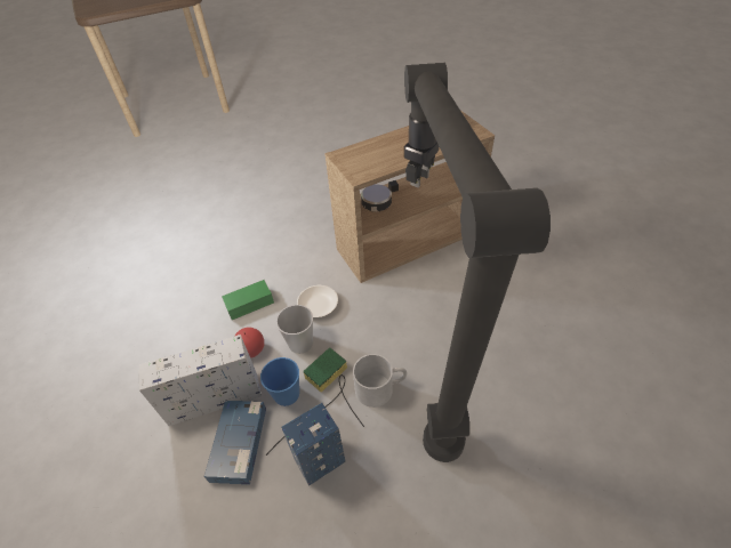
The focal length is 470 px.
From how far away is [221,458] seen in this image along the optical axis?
1.016 metres

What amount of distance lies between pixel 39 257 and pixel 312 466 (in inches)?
46.08

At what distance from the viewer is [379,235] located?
1.488 m

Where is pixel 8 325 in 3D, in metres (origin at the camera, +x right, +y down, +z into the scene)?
(-1.000, 0.146, 1.330)

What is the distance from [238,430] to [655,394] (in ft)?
3.169

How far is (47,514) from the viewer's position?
99.2 centimetres

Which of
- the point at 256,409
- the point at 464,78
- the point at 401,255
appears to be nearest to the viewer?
the point at 256,409

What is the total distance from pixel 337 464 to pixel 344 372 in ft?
0.763

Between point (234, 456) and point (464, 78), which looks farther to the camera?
point (464, 78)

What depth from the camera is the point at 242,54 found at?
245.9 centimetres

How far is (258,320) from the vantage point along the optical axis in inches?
51.43

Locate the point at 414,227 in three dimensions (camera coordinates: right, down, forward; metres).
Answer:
(0.154, -0.147, 1.506)

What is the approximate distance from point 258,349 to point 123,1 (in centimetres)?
142.3

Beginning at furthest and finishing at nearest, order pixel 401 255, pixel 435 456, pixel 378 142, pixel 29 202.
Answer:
pixel 29 202, pixel 401 255, pixel 378 142, pixel 435 456

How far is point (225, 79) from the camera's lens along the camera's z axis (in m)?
2.278

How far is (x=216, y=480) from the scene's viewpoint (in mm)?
1004

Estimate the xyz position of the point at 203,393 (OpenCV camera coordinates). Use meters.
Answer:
(-0.362, 0.267, 1.063)

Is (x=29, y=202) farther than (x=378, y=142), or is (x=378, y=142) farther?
(x=29, y=202)

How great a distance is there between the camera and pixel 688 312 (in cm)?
126.4

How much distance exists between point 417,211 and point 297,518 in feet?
2.627

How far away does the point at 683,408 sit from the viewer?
1.087m

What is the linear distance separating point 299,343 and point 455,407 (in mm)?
468
